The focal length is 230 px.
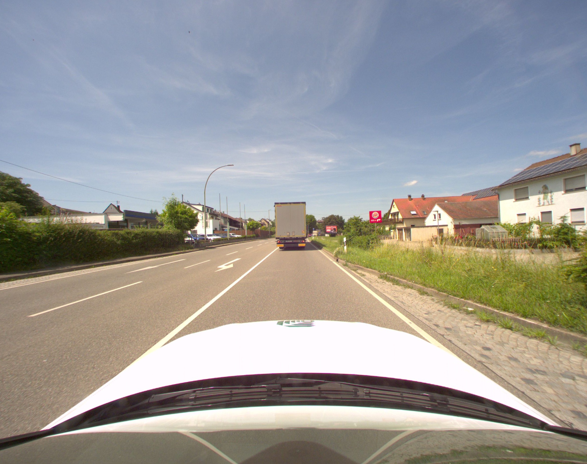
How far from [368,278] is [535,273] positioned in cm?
391

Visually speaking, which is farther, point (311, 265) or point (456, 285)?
point (311, 265)

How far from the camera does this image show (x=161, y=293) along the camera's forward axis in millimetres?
5916

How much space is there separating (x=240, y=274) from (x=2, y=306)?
5655 mm

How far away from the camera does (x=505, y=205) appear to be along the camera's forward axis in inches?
1077

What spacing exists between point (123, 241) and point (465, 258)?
17972mm

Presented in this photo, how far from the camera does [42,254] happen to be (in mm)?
10676

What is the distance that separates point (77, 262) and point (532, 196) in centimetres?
3870

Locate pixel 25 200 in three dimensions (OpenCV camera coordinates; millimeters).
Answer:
(-43145, -5034, 36803)

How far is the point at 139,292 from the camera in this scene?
6.08 m

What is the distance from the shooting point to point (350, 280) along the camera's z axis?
23.6 ft

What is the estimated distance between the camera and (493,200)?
40.2 m

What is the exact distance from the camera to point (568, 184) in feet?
68.9

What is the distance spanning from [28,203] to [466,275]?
5644 cm

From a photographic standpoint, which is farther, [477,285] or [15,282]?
[15,282]

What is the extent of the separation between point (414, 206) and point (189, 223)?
159ft

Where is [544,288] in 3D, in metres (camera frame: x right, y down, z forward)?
(4.68, 1.04, 4.33)

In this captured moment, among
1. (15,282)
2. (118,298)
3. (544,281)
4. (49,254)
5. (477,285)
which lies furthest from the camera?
(49,254)

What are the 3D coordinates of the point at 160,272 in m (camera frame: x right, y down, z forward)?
(-5.46, 1.63, 9.42)

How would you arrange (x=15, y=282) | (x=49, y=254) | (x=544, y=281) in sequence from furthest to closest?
(x=49, y=254) > (x=15, y=282) > (x=544, y=281)

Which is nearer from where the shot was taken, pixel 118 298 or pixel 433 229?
pixel 118 298

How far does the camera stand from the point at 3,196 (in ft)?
109

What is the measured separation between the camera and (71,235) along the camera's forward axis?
11.9m
